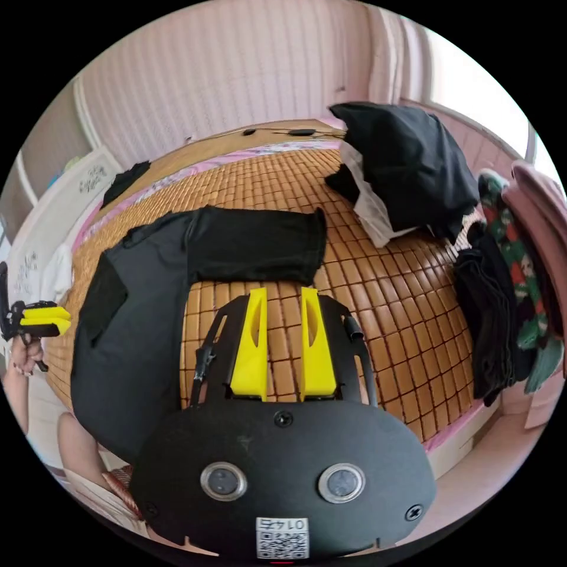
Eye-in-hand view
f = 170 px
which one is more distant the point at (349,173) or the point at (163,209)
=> the point at (163,209)
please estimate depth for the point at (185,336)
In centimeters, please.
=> 20.9 cm
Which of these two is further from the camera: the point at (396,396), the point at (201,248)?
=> the point at (201,248)
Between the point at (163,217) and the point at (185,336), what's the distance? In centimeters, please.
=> 35.0 cm
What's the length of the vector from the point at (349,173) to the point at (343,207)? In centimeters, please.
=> 8.5 cm
